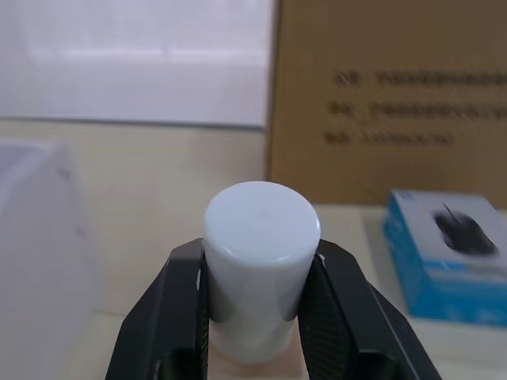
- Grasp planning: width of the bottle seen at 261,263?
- 0.02m.
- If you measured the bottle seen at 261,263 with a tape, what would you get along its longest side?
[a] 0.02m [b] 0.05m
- [b] 0.05m
